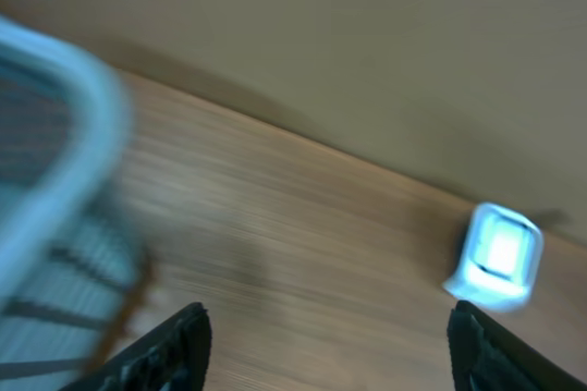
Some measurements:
left or right for the grey basket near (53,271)
=> left
Measured only along the gripper's pointing direction, how far away from the fingertips is the grey basket?
=> 10.9 cm
